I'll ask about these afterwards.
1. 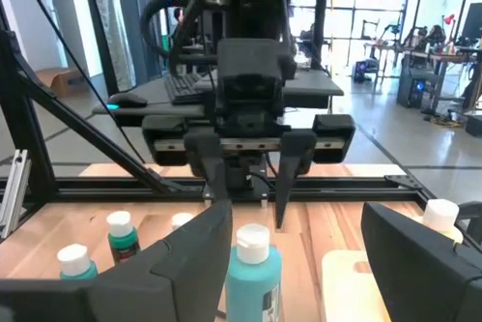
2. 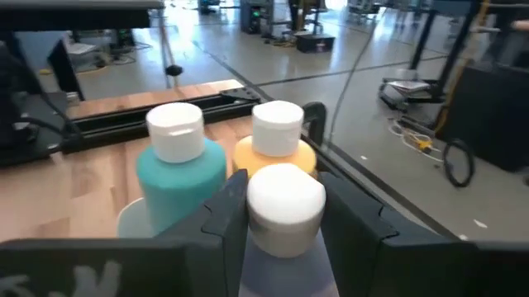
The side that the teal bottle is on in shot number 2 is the left.
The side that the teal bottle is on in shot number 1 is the left.
